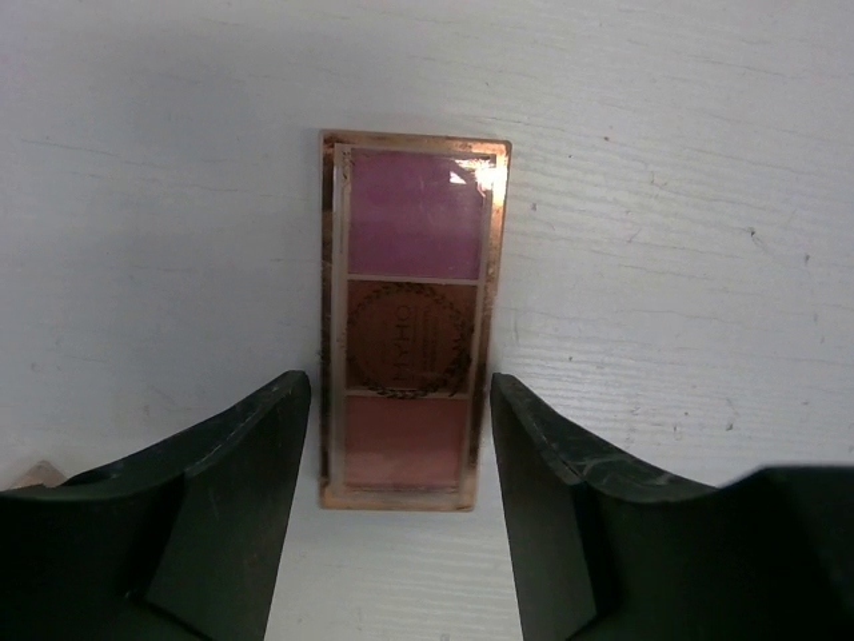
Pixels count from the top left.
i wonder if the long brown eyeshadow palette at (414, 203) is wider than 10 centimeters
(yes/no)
no
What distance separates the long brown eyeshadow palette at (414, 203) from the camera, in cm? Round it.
I'd say 13 centimeters.
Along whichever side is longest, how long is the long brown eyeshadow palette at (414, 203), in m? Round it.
0.11 meters, roughly.
